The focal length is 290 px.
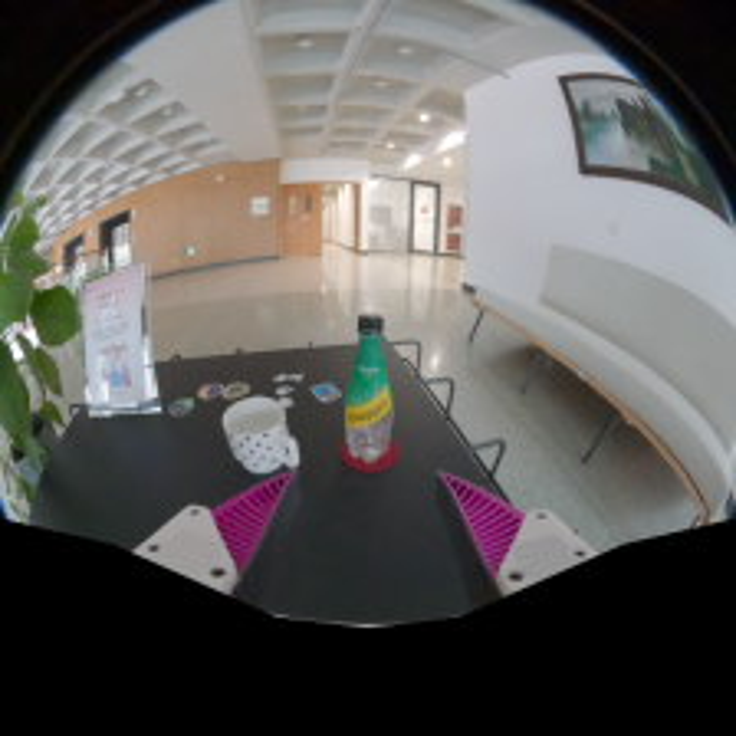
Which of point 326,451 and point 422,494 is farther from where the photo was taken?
point 326,451

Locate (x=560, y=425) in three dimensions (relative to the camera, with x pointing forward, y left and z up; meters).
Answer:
(1.054, -0.856, -0.260)

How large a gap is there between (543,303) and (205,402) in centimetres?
214.7

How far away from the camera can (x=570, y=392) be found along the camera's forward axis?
1.313m

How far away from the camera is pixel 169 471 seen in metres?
0.348

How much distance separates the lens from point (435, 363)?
1.643 metres

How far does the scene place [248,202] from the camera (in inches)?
236.00

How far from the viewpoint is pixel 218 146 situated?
13.461 feet

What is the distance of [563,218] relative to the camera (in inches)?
65.88

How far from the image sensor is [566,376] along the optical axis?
150.7 centimetres

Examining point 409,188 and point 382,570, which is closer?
point 382,570

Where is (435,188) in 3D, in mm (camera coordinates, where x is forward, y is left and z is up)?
(6976, -1930, 5142)

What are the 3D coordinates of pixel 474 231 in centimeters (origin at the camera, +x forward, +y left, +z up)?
(306.9, -130.1, 165.9)

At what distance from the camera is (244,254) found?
256.86 inches

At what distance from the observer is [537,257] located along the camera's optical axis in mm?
2140

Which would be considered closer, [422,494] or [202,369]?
[422,494]

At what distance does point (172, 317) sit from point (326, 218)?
577.9cm

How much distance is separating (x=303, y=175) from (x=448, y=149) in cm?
382.2

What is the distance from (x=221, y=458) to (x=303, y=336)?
1.717 m

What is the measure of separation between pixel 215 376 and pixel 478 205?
342.5 centimetres

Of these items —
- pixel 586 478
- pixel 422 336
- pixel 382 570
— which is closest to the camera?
pixel 382 570

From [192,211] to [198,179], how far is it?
3.140 feet

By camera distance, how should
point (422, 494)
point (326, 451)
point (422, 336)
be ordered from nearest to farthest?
point (422, 494) < point (326, 451) < point (422, 336)
